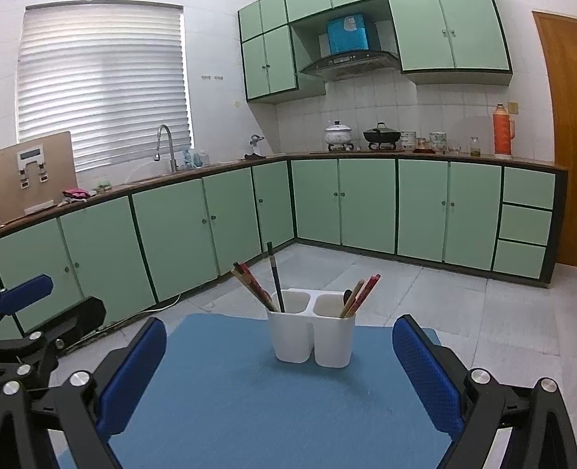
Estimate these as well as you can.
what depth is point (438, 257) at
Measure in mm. Its depth is about 1748 mm.
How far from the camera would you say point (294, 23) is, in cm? About 195.0 cm from the camera.
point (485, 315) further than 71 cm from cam Yes.
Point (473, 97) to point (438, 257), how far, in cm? Best guess: 128.9 cm.
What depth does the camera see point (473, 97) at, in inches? Close to 65.0 in.
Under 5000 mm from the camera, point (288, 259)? Yes.
